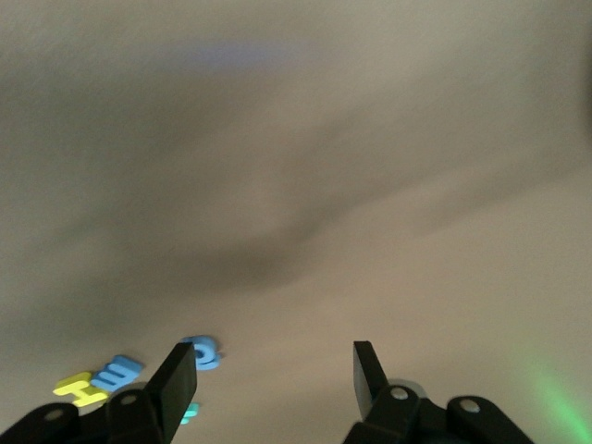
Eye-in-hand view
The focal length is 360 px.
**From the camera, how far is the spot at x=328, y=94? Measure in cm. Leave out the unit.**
17.3

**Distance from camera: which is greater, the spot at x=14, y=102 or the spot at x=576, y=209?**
spot at x=576, y=209

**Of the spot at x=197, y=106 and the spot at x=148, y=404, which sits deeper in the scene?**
spot at x=197, y=106

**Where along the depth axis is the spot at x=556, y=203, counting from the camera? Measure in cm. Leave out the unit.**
21.9

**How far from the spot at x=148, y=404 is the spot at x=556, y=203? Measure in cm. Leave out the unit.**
24.3

